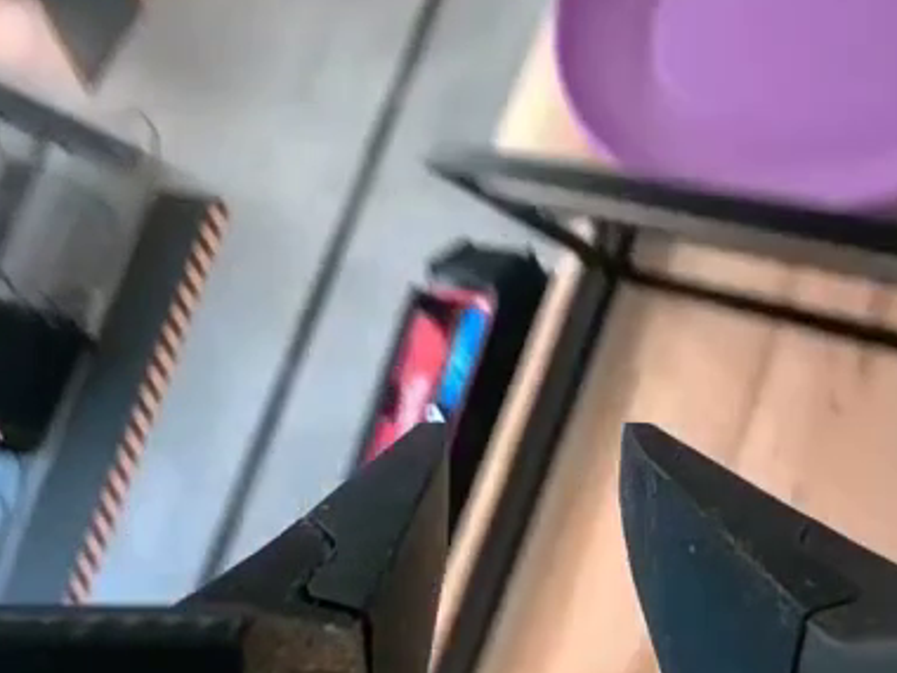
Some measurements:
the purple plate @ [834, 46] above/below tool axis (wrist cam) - 2.2in up
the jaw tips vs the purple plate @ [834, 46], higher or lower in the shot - lower
